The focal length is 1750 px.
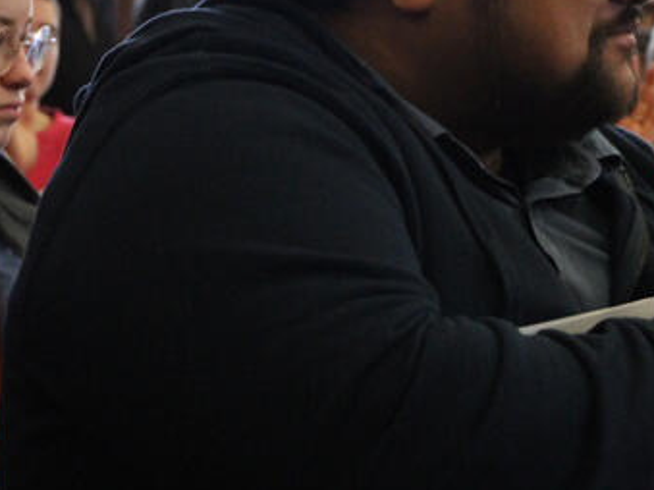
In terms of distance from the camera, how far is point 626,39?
146 cm

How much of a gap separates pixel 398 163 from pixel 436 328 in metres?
0.18

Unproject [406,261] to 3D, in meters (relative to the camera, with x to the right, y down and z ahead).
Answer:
(0.06, 0.01, 1.23)

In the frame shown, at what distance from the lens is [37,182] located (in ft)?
13.1

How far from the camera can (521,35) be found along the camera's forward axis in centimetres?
142

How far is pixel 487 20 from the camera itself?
143cm

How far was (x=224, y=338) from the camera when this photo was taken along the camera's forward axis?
3.83 ft

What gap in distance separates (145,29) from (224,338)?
1.06ft

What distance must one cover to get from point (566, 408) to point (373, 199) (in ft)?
0.65

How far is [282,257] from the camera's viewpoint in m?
1.17

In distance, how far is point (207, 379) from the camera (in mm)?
1171

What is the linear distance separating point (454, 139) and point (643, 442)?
329 millimetres

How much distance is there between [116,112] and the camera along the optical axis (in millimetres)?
1287

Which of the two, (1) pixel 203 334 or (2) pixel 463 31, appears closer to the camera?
(1) pixel 203 334

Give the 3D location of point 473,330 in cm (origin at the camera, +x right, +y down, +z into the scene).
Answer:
(10, 6, 119)

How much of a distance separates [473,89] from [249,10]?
0.20m

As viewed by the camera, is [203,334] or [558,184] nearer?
[203,334]

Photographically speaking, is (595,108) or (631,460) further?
(595,108)

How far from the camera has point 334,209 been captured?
1203mm

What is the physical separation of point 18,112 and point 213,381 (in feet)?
3.98

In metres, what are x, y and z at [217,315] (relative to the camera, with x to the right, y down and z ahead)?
(-0.07, 0.05, 1.17)
